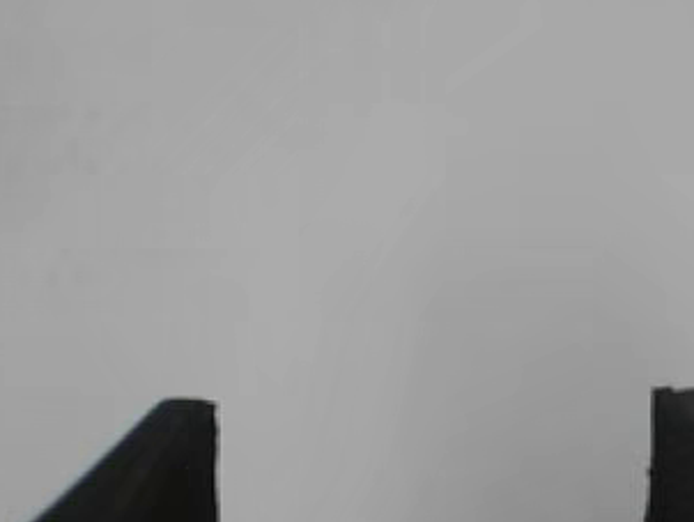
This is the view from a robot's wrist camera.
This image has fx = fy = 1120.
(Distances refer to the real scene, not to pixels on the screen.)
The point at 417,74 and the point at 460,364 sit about 138mm from each other.
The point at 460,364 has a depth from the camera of 393mm.
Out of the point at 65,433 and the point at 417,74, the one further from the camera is the point at 417,74.
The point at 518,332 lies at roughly 398mm from the camera.
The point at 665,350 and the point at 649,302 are 20mm apart.
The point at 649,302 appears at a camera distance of 402mm.
